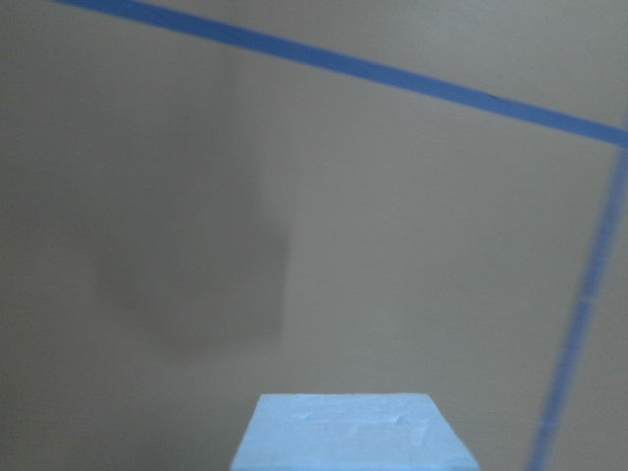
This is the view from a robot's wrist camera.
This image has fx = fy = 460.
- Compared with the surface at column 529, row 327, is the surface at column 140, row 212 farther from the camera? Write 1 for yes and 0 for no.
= 0
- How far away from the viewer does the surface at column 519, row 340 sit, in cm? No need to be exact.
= 28
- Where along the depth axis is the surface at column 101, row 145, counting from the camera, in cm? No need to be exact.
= 22
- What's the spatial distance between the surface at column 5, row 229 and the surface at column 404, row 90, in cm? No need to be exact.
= 22
